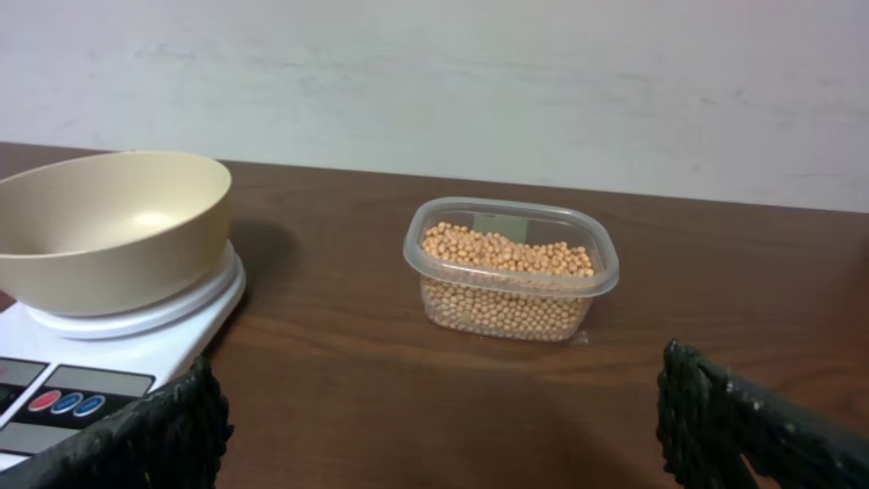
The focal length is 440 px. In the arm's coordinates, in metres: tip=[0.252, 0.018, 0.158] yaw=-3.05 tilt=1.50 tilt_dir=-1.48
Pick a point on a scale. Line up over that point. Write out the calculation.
Scale: pixel (83, 364)
Where the gripper would land: below the image
Error right in the image ≈ -0.217 m
Error up in the image ≈ 0.137 m
Image right, in the arm's axes = (cos(yaw), sin(yaw)) = (cos(-3.05), sin(-3.05)) = (-0.996, -0.091)
Image up, in the arm's axes = (-sin(yaw), cos(yaw)) = (0.091, -0.996)
Move = error right × image right + error up × image up = -0.217 × (-0.996, -0.091) + 0.137 × (0.091, -0.996) = (0.229, -0.117) m
New position = tip + move = (0.252, 0.018) + (0.229, -0.117) = (0.481, -0.099) m
Distance to move = √(0.229² + (-0.117)²) = 0.257 m
Lined up before moving (within 0.02 m)? 0.257 ≥ 0.02, so no
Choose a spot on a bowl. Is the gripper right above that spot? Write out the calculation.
Bowl: pixel (116, 218)
Where the gripper would land: below the image
Error right in the image ≈ -0.267 m
Error up in the image ≈ 0.267 m
Image right, in the arm's axes = (cos(yaw), sin(yaw)) = (cos(-3.05), sin(-3.05)) = (-0.996, -0.091)
Image up, in the arm's axes = (-sin(yaw), cos(yaw)) = (0.091, -0.996)
Move = error right × image right + error up × image up = -0.267 × (-0.996, -0.091) + 0.267 × (0.091, -0.996) = (0.290, -0.242) m
New position = tip + move = (0.252, 0.018) + (0.290, -0.242) = (0.542, -0.224) m
Distance to move = √(0.290² + (-0.242)²) = 0.378 m
Lined up (within 0.02 m)? 0.378 ≥ 0.02, so no
